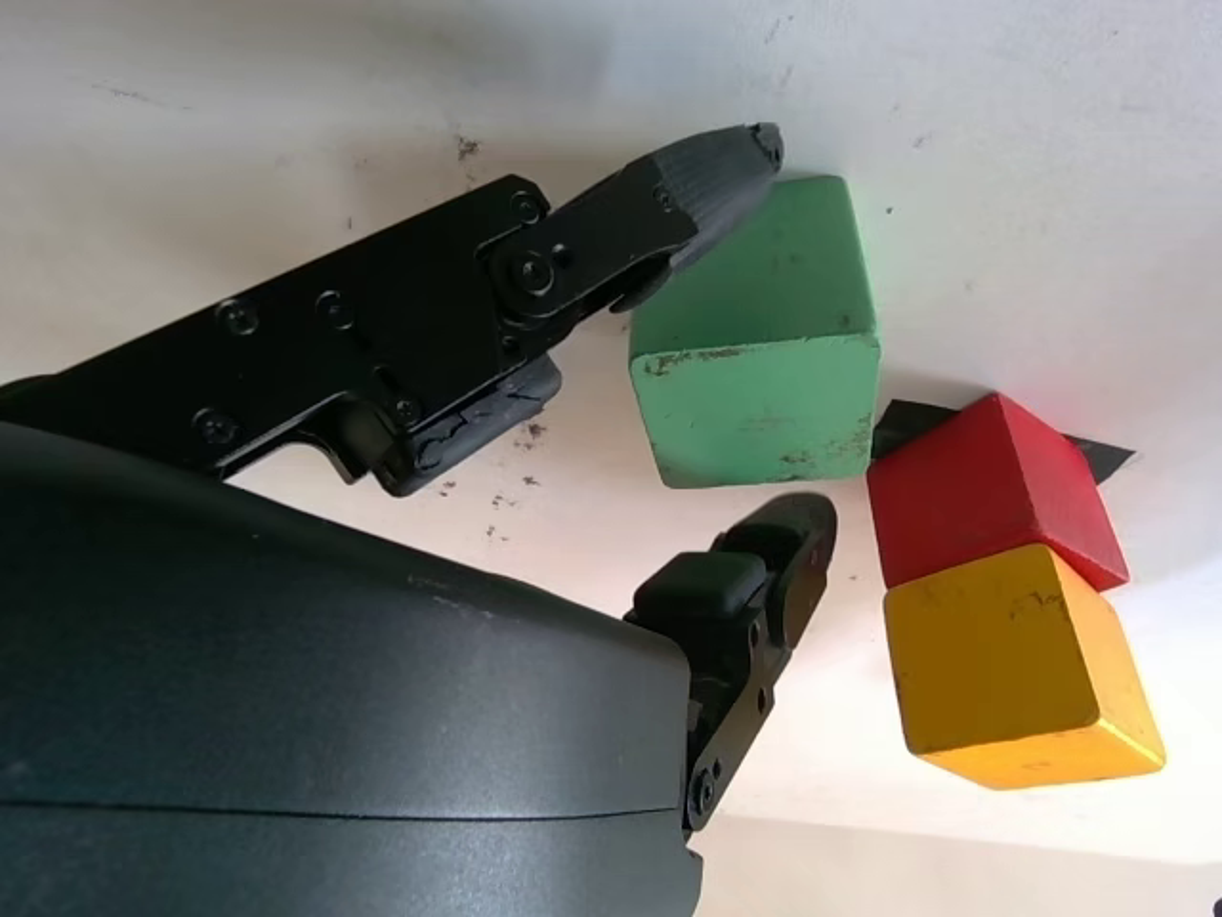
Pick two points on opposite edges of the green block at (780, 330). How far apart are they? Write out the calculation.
True size ≈ 4.6 cm
Endpoints: (630, 341), (876, 324)
Apparent size = sqrt((876 - 630)^2 + (341 - 324)^2) = 247 px
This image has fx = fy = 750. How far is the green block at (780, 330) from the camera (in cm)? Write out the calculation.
Distance from the camera = focal length * true size / apparent size = 750 * 4.6 / 247 = 14.0 cm
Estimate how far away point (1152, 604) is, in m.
0.323
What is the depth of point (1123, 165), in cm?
16.0
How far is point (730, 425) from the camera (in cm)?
16.0
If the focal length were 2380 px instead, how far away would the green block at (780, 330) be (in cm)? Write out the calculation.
Distance from the camera = focal length * true size / apparent size = 2380 * 4.6 / 247 = 44.3 cm
